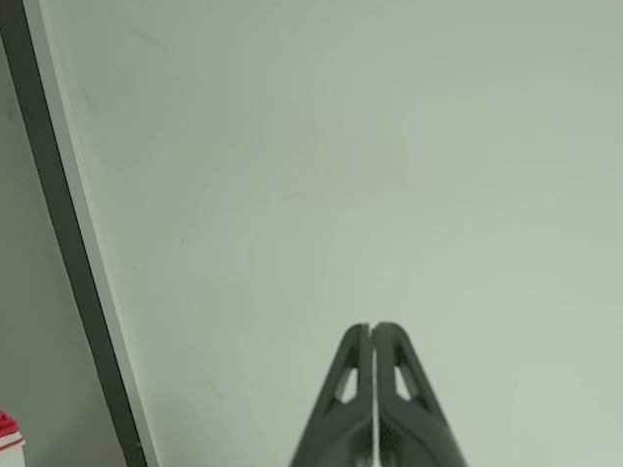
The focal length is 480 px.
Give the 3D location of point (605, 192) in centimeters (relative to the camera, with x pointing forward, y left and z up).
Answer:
(65.9, -42.0, 6.2)

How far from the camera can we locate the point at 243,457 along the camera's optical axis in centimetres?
92.5

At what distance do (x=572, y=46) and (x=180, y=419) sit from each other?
87.7cm

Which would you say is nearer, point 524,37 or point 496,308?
point 524,37

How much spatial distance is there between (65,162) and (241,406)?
48.9cm

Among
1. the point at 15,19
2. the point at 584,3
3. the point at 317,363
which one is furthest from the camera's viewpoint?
the point at 317,363

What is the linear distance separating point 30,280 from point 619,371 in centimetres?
94.3

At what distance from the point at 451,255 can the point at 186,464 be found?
2.219 ft

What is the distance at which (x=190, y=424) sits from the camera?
2.988 ft

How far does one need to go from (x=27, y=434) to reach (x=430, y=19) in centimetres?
79.2

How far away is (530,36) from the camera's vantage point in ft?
2.014

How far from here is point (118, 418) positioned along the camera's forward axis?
91.8 centimetres

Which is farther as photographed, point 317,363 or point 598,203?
point 317,363

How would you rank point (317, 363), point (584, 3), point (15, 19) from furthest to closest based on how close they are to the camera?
1. point (317, 363)
2. point (15, 19)
3. point (584, 3)

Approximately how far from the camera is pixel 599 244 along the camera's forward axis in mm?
686

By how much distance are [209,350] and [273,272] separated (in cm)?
19.5

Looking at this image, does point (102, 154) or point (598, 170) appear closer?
point (598, 170)

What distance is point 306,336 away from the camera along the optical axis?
80.7cm

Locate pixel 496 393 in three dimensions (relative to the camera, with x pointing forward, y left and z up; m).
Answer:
(0.799, -0.327, -0.280)

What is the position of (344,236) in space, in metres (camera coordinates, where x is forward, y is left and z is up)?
(0.738, -0.053, -0.004)

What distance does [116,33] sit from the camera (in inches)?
26.93

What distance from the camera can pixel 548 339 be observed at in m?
0.750

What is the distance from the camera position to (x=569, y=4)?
596 mm
